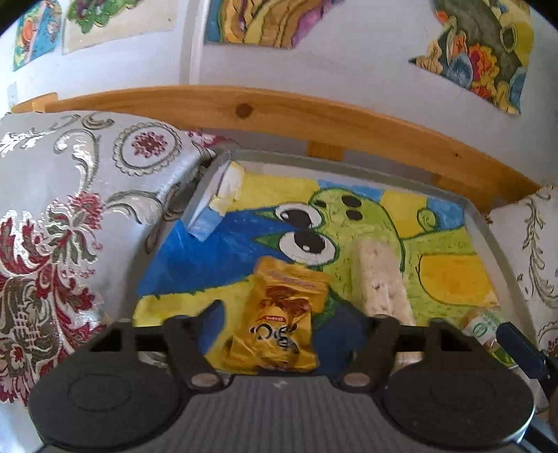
As for point (x=397, y=164) and point (x=398, y=281), the farther away is point (x=397, y=164).
Relative to the camera, point (x=420, y=263) sits at a depth of 10 in.
The segment joining point (x=398, y=281) and point (x=287, y=279) has a length of 4 in.
From point (x=397, y=164) to point (x=420, y=263) it is 5 in.
Straight-line distance, point (x=223, y=150) to point (x=337, y=157): 6 in.
The distance between the lens and point (x=287, y=279) is 8 in.
The distance between the lens and point (x=147, y=286) is 6 in.
